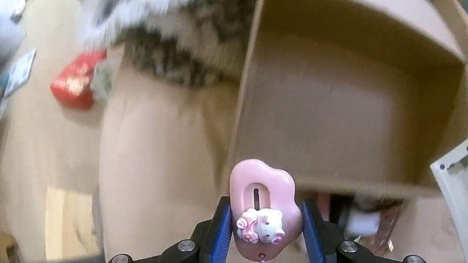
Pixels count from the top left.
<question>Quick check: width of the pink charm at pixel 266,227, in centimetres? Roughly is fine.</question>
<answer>~3 cm</answer>
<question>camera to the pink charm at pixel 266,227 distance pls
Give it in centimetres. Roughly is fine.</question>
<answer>~10 cm</answer>
